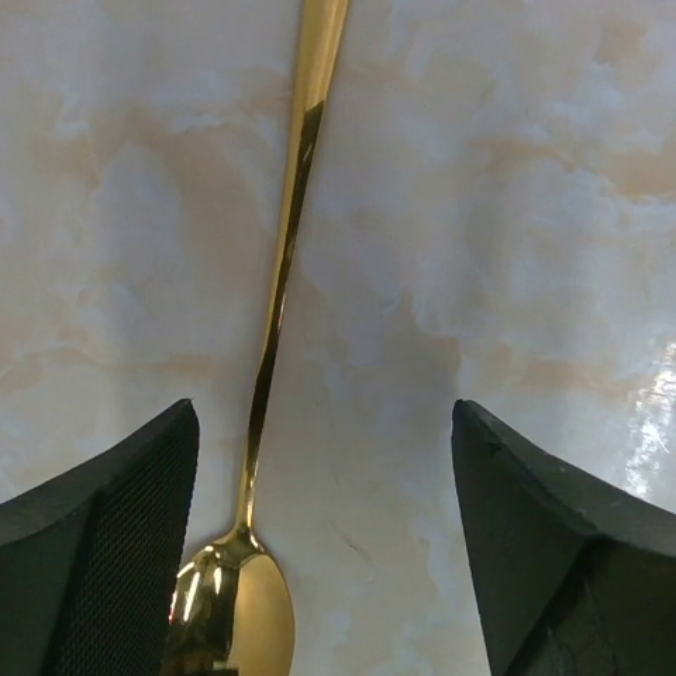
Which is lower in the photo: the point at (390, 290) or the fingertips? In the photo, the fingertips appear lower than the point at (390, 290).
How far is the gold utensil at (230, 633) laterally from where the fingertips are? 0.03 m left, approximately.
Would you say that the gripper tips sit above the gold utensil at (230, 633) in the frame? Yes.
